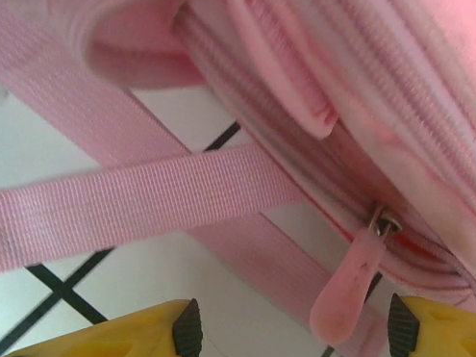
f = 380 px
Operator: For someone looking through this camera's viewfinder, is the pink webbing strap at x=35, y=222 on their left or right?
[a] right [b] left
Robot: b
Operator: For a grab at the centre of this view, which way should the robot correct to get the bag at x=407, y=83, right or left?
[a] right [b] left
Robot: a
